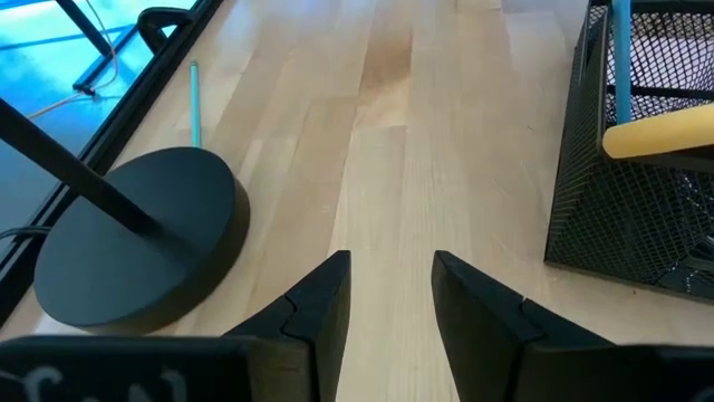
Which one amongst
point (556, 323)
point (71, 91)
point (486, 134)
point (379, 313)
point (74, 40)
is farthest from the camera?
point (74, 40)

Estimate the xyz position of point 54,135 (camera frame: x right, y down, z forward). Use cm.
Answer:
(-166.8, -37.5, 194.6)

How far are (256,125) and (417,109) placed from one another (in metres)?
0.15

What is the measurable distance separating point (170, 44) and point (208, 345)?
0.52 meters

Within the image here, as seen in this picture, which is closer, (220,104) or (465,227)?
(465,227)

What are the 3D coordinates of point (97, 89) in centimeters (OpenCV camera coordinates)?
(-159.4, -69.5, 216.8)

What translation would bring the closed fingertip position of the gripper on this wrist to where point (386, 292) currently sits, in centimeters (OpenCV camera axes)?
(0.6, 3.5, 11.5)

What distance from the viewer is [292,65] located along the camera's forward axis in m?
0.40

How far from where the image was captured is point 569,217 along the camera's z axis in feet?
0.59

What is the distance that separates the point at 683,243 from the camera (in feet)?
0.53

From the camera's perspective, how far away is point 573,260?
20.3cm

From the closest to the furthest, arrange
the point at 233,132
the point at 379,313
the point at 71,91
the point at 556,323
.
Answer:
the point at 556,323, the point at 379,313, the point at 233,132, the point at 71,91

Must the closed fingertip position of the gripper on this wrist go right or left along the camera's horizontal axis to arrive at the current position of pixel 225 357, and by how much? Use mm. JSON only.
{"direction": "left", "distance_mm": 23}

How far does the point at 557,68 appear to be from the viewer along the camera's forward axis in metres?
0.31

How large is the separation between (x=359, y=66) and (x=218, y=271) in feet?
0.80

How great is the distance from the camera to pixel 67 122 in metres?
2.01

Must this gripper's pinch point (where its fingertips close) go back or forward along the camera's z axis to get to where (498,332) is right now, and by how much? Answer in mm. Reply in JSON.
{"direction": "back", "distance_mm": 41}

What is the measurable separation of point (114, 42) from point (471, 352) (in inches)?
124.15

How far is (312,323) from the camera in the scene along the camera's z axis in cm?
6.1

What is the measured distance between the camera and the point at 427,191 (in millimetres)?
263

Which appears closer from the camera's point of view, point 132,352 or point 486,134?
point 132,352

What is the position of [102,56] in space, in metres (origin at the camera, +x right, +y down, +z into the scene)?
(-1.704, -0.977, 2.357)

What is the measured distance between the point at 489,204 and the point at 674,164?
0.392ft

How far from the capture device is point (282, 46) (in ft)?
1.40

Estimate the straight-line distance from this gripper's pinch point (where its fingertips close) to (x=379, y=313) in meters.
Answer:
0.12

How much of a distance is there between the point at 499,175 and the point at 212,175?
0.706ft

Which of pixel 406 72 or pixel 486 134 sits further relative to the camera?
pixel 406 72
